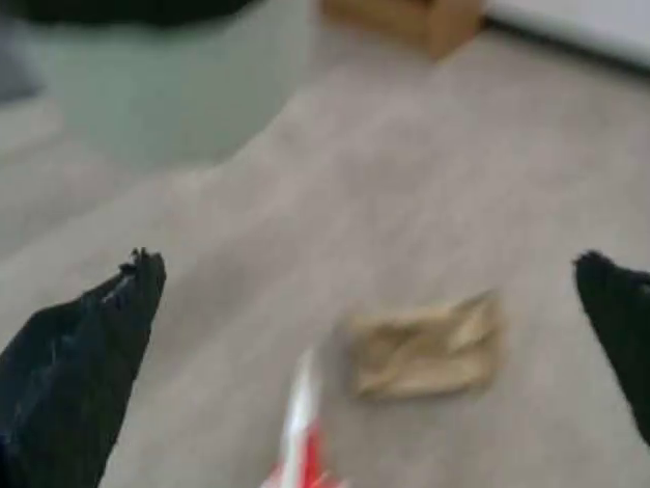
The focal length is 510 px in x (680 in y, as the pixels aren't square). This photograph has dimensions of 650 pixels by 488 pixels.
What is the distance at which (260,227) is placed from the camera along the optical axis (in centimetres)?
69.3

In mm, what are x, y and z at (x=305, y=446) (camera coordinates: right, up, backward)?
(-15, -114, -373)

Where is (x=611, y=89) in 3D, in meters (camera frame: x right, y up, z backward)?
(0.674, 0.272, -1.189)

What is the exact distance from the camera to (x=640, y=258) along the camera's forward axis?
0.708m

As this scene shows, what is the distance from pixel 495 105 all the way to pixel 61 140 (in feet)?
2.694

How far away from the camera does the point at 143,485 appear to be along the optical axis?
1.369 feet

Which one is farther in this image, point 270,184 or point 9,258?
point 270,184

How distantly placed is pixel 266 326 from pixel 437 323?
18.8 centimetres

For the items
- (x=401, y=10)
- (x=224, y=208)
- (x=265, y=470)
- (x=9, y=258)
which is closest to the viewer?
(x=265, y=470)

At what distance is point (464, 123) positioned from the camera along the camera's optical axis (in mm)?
993

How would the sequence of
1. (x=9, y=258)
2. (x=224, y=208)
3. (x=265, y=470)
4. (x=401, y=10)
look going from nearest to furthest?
1. (x=265, y=470)
2. (x=9, y=258)
3. (x=224, y=208)
4. (x=401, y=10)

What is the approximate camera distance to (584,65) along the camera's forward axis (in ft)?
4.244

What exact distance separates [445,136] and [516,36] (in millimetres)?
615

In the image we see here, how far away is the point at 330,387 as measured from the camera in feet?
1.658

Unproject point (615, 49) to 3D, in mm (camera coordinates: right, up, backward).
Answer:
(720, 362, -1255)

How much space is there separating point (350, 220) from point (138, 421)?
36.6 centimetres

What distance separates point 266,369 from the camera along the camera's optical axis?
516mm

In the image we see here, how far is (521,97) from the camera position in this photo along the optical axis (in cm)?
111.3

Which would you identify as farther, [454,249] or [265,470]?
[454,249]

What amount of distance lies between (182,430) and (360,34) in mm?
1034

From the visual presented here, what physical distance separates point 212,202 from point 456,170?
406 millimetres

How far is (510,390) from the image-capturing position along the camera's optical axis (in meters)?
0.521

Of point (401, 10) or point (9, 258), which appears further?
point (401, 10)
